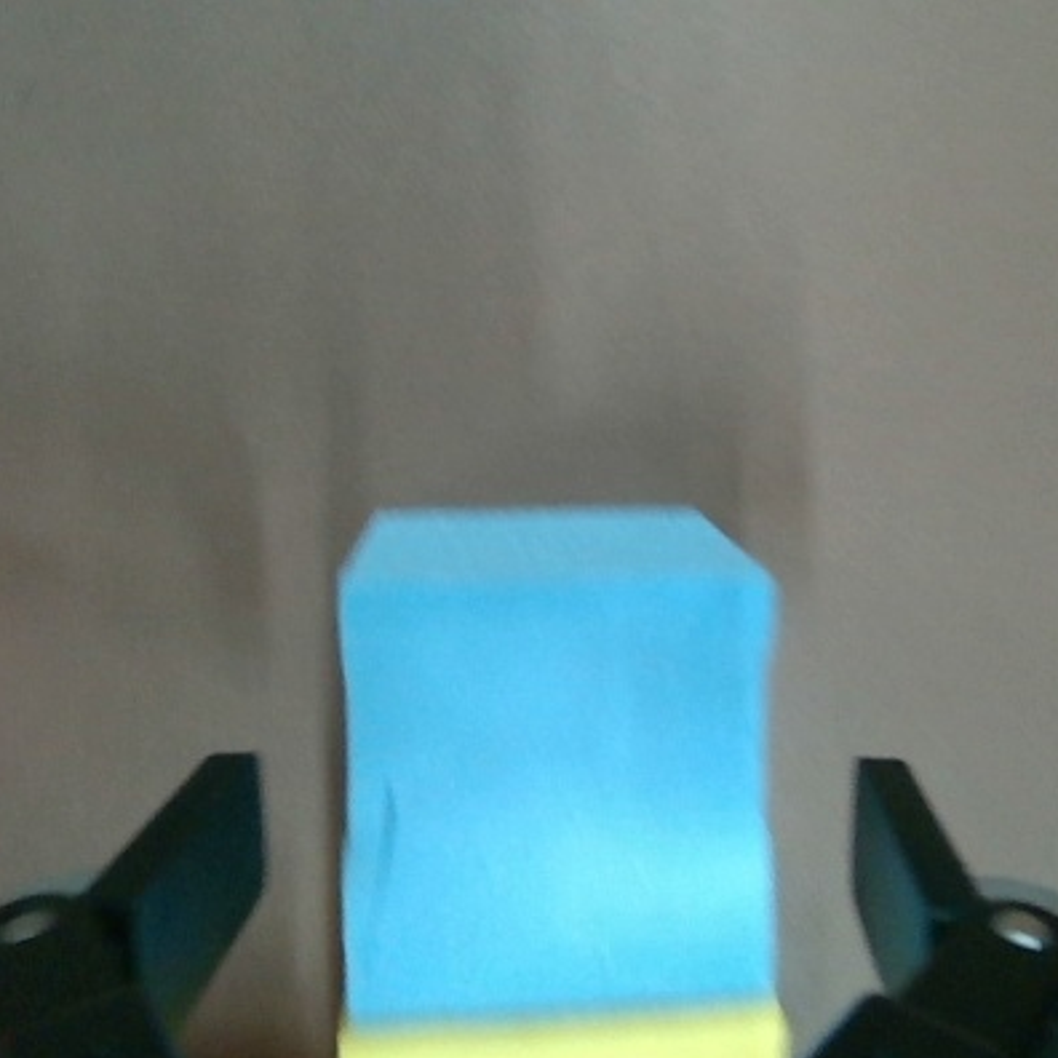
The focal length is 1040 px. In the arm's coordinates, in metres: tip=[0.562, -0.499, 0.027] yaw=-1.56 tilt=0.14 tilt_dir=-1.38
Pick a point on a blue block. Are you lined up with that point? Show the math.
Blue block: pixel (557, 760)
Spot straight below the gripper: (558, 827)
Error right in the image ≈ -0.002 m
Error up in the image ≈ 0.023 m
Image right, in the arm's axes = (cos(yaw), sin(yaw)) = (cos(-1.56), sin(-1.56)) = (0.011, -1.000)
Image up, in the arm's axes = (-sin(yaw), cos(yaw)) = (1.000, 0.011)
Move = error right * image right + error up * image up = -0.002 * (0.011, -1.000) + 0.023 * (1.000, 0.011) = (0.023, 0.002) m
New position = tip + move = (0.562, -0.499) + (0.023, 0.002) = (0.585, -0.497) m
Distance to move = sqrt(0.023^2 + 0.002^2) = 0.023 m
Lined up (within 0.02 m)? 0.023 >= 0.02, so no
